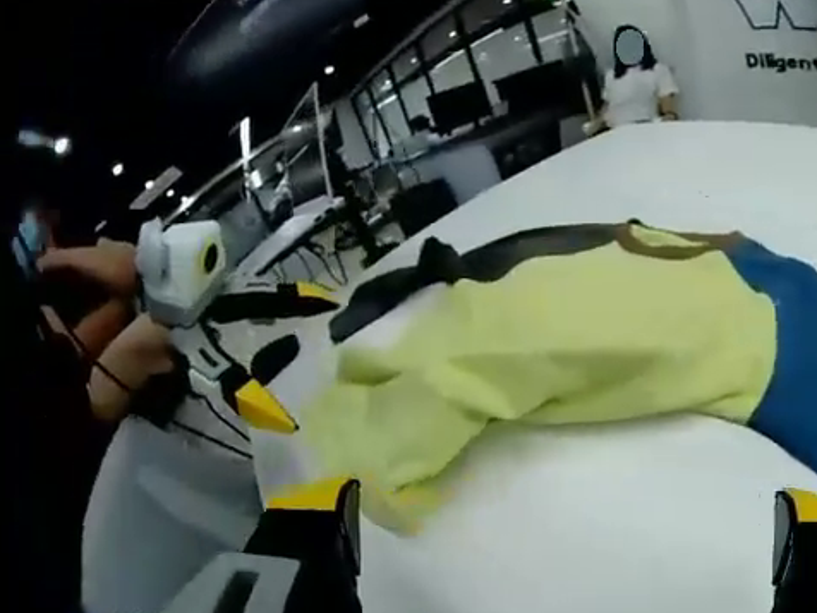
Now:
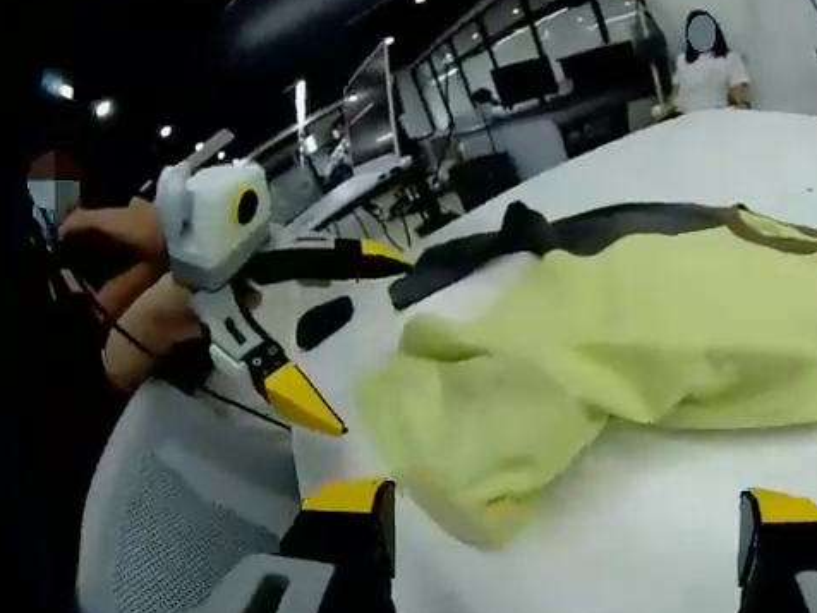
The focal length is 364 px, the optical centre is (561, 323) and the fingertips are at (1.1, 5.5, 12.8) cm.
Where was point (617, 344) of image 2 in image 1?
[510, 356]
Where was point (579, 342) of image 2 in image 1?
[479, 357]
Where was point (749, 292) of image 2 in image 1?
[627, 301]
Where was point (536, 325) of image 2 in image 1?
[444, 347]
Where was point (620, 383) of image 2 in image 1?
[513, 390]
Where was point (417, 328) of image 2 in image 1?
[351, 358]
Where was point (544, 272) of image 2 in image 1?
[454, 299]
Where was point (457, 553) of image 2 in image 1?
[383, 541]
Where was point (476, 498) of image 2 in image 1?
[391, 495]
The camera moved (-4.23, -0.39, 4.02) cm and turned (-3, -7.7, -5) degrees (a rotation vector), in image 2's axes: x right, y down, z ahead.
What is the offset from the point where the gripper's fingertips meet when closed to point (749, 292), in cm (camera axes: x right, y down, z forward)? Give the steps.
Same point in image 1: (627, 301)
Lens distortion: too large to triangulate
Estimated depth ≈ 23.9 cm
Right of the camera ≈ 13.7 cm
Down from the camera ≈ -2.3 cm
Offset = (right, down, depth) - fingertips = (13.7, -2.3, 23.9) - (1.1, 5.5, 12.8) = (12.6, -7.8, 11.1) cm
Between the fingers? no
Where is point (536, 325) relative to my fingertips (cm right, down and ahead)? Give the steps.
Same point in image 1: (444, 347)
Lens distortion: too large to triangulate
Estimated depth ≈ 28.3 cm
Right of the camera = (x - centre x) · depth / focal length = (536 - 561) · 28.3 / 364 = -1.9 cm
Down from the camera = (y - centre y) · depth / focal length = (325 - 323) · 28.3 / 364 = 0.2 cm
Offset = (right, down, depth) - fingertips = (-1.9, 0.2, 28.3) - (1.1, 5.5, 12.8) = (-3.0, -5.3, 15.5) cm
Between the fingers? no
